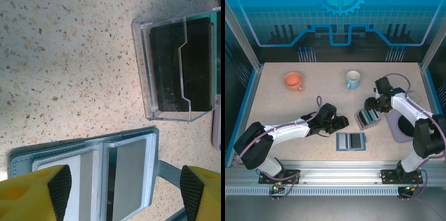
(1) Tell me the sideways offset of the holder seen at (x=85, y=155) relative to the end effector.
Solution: 3.4 cm left
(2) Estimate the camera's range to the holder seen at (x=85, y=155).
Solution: 15.7 cm
